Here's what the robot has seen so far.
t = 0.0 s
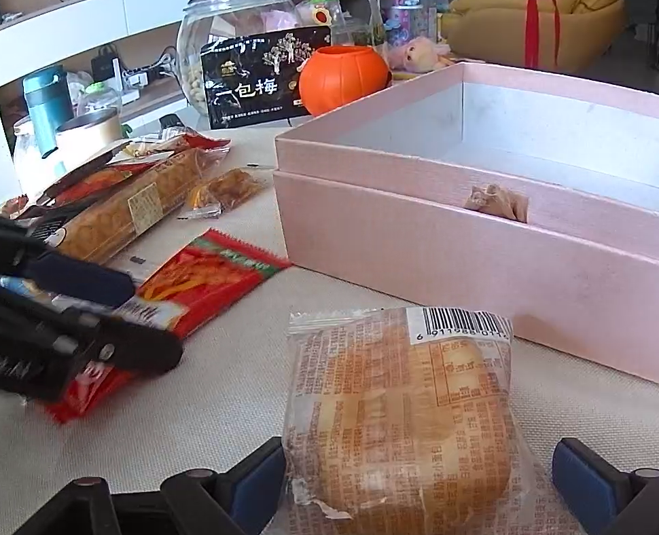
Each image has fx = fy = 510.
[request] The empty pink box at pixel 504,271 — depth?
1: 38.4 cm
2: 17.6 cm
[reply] 2: 17.6 cm
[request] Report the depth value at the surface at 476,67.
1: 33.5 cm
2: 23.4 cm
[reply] 1: 33.5 cm
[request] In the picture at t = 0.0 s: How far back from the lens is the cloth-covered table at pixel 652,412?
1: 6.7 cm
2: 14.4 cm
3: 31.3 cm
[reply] 2: 14.4 cm
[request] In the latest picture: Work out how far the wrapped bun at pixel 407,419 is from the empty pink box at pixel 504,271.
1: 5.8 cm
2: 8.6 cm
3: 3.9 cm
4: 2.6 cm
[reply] 2: 8.6 cm
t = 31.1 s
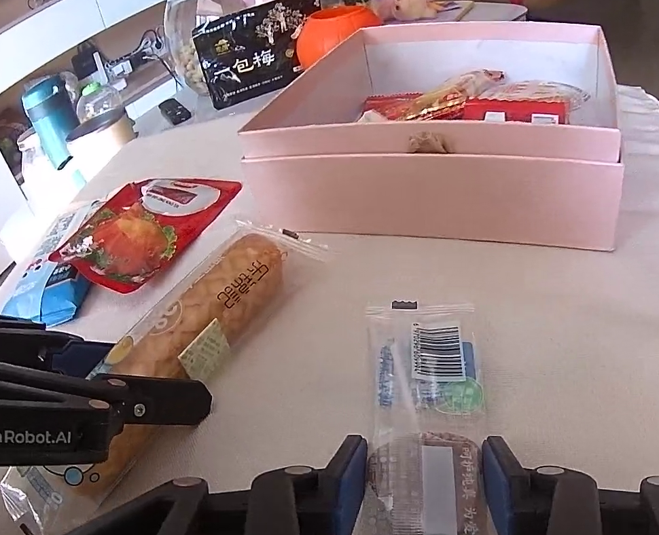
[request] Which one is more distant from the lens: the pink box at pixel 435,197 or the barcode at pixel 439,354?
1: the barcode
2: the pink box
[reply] 2: the pink box
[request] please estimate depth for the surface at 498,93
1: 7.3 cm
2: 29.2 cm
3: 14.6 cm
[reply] 2: 29.2 cm
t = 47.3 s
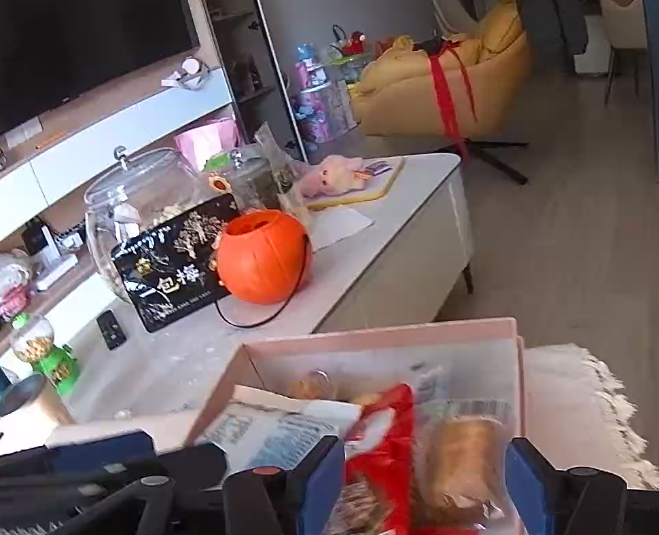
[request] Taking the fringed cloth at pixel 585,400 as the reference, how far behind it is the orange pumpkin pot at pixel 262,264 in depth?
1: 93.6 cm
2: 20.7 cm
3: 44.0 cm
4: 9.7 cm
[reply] 3: 44.0 cm
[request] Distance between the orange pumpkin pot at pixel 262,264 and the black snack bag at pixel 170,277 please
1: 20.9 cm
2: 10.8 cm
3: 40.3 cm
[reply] 1: 20.9 cm
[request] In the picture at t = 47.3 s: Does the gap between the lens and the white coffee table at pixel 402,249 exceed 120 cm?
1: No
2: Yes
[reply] 1: No
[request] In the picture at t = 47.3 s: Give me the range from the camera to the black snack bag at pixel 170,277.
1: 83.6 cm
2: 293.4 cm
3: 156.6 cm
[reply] 1: 83.6 cm
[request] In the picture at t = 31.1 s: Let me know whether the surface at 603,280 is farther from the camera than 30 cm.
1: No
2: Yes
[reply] 1: No
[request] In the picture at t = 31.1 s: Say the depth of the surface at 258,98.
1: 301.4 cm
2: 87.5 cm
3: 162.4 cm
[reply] 2: 87.5 cm
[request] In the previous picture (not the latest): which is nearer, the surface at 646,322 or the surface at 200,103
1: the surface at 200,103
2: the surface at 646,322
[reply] 2: the surface at 646,322
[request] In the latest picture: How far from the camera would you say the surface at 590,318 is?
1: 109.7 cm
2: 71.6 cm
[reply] 1: 109.7 cm
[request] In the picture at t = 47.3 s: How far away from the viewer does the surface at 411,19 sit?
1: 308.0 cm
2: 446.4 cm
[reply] 2: 446.4 cm
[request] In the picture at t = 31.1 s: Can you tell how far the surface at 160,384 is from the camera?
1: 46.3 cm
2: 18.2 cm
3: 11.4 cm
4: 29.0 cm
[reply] 2: 18.2 cm
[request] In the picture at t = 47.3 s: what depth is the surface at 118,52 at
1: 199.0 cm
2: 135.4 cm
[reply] 1: 199.0 cm
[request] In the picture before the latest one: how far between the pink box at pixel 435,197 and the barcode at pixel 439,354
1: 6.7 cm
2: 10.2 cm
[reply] 2: 10.2 cm
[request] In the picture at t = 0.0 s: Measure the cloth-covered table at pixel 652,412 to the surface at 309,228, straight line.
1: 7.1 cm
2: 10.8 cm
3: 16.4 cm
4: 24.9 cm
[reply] 3: 16.4 cm
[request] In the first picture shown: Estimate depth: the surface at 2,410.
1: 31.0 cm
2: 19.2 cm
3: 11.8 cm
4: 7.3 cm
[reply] 2: 19.2 cm
